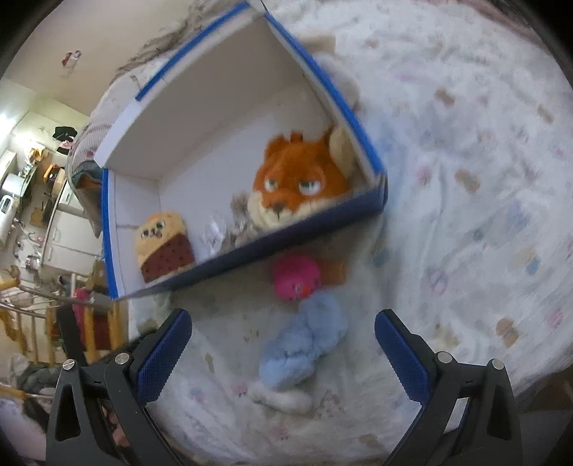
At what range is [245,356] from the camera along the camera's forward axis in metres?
0.229

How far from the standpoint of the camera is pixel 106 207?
0.248 metres

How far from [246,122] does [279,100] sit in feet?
0.185

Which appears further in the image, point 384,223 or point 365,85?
point 365,85

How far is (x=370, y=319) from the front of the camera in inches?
6.93

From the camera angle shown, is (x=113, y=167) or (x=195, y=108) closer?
(x=195, y=108)

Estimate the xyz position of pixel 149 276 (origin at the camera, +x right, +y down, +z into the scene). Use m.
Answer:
(-0.184, 0.038, 0.257)

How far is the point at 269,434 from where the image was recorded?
0.182m

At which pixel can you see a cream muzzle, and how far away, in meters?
[271, 218], 0.191 meters

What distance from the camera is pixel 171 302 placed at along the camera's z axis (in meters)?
0.310

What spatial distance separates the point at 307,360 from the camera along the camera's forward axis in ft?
0.537

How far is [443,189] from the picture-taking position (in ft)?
0.530

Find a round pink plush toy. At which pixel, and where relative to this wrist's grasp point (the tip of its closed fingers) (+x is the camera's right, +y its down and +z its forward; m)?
(295, 275), offset (0.008, -0.013, 0.060)

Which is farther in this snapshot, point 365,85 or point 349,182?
point 365,85

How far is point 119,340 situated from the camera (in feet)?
3.607

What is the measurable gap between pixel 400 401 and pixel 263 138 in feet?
1.061

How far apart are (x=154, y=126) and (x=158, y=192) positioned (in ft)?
0.491

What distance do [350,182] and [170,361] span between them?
18.9 centimetres

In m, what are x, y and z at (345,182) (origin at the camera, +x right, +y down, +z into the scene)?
(0.053, -0.058, 0.184)
